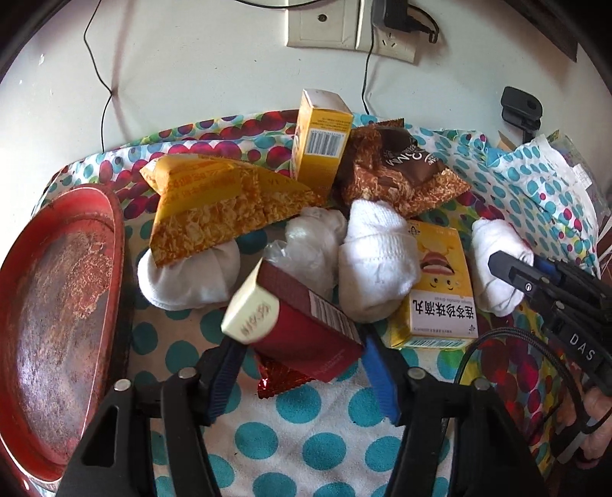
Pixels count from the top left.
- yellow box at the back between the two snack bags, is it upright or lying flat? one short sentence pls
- It is standing upright.
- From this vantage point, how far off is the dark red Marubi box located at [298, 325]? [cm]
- 9.2 cm
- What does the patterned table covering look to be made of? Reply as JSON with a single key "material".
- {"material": "fabric"}
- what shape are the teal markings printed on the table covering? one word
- Circles
